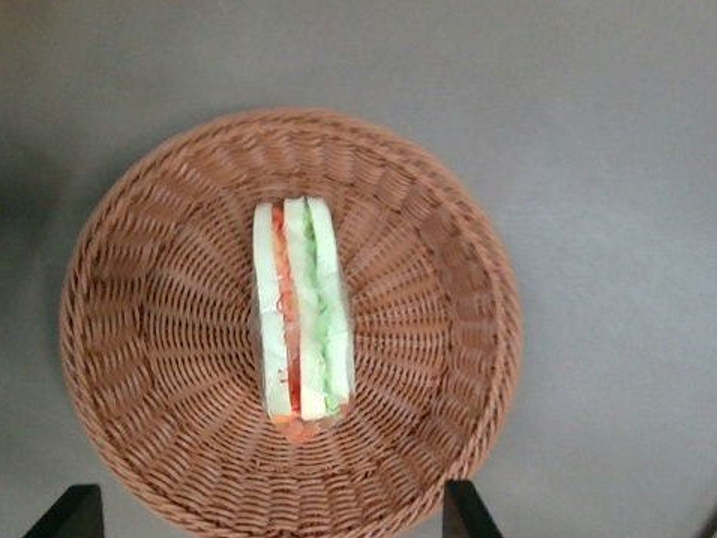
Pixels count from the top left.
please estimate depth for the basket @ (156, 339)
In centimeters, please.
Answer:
40.7
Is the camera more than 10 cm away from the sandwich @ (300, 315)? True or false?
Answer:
True
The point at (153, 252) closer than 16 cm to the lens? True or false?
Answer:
False
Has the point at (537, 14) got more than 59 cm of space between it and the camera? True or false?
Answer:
False
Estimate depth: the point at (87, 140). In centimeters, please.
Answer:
40.4
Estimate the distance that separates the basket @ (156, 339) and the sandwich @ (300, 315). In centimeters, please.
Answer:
14.0
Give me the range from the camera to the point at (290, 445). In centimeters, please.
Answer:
42.2
